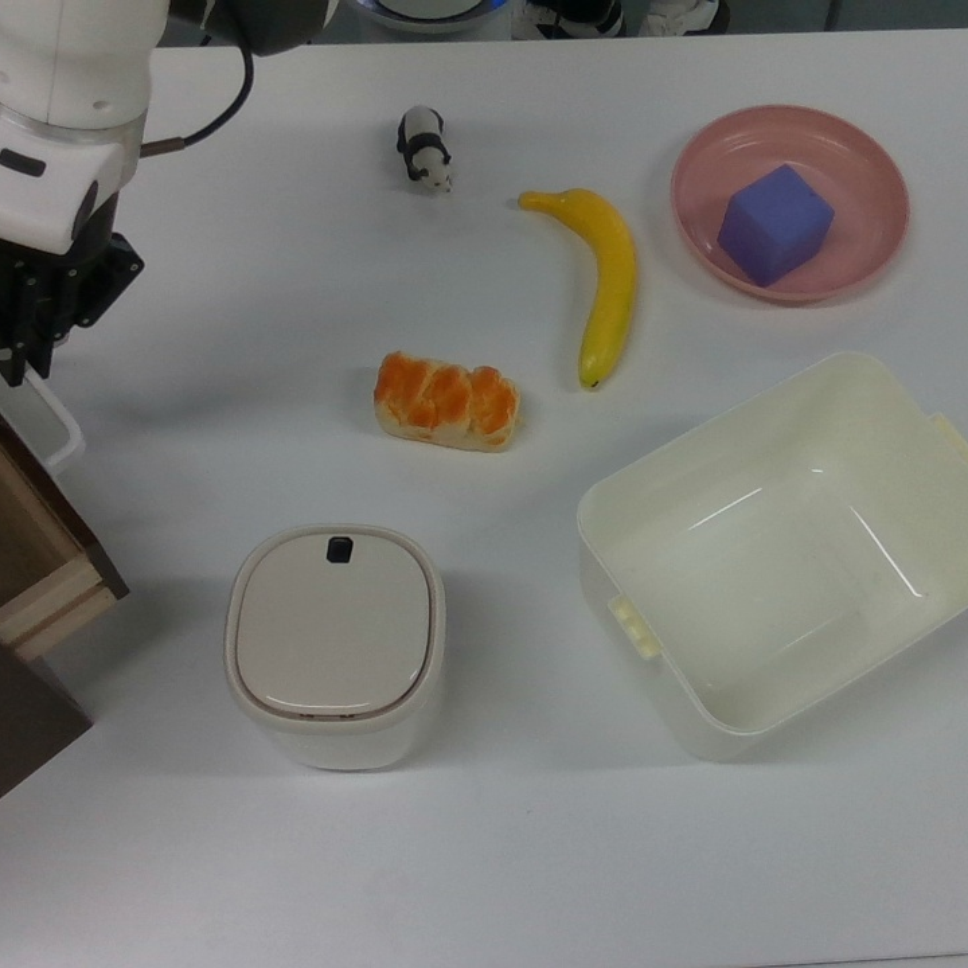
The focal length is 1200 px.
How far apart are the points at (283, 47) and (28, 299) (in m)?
0.208
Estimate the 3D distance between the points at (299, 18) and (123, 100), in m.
0.109
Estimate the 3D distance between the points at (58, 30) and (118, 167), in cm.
8.6
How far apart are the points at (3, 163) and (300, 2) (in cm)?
17.4
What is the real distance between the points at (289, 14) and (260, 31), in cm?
2.0
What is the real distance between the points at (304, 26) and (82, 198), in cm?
15.6
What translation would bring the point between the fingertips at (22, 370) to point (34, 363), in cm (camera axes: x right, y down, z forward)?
0.8, -0.4, 0.0
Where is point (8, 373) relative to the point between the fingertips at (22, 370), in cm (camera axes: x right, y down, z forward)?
-0.1, 0.3, -1.7
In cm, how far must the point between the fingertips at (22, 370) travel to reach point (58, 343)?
3.3
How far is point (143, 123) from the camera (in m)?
0.620
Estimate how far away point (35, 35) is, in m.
0.544
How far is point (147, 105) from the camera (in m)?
0.619
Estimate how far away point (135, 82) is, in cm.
59.2
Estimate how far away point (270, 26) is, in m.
0.637
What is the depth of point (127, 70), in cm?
57.9
